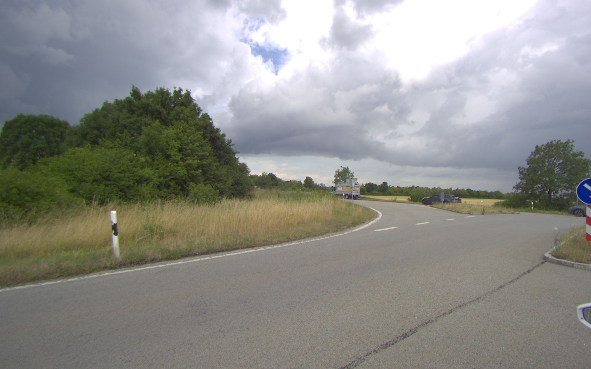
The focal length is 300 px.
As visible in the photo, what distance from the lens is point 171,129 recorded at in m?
22.6

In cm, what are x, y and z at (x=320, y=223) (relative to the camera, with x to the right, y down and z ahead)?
(96, 147, 1257)

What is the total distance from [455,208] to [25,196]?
23.8 metres

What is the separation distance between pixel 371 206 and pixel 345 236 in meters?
14.4

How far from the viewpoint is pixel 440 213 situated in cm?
1763

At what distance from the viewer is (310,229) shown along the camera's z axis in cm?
1080

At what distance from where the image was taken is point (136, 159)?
63.9ft

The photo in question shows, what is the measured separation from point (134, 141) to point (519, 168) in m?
45.2

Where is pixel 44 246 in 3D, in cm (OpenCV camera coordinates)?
(-568, 129, 680)

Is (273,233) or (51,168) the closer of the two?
(273,233)

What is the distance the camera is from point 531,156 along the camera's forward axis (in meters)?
37.5

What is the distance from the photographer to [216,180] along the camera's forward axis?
25200 mm

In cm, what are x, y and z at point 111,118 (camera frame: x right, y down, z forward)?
(-1533, -543, 2495)

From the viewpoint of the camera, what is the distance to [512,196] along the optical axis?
39.7 meters

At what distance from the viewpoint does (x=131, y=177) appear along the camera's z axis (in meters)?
17.8

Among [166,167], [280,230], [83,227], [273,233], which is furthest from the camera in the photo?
[166,167]

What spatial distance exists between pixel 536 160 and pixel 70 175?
153 feet

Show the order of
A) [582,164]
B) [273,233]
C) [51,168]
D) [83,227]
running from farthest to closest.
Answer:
[582,164] → [51,168] → [273,233] → [83,227]

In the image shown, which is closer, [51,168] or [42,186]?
[42,186]

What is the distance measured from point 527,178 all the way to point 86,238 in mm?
44554

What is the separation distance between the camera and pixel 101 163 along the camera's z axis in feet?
54.6

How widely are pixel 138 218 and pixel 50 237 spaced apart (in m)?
2.11

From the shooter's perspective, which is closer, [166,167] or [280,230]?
[280,230]
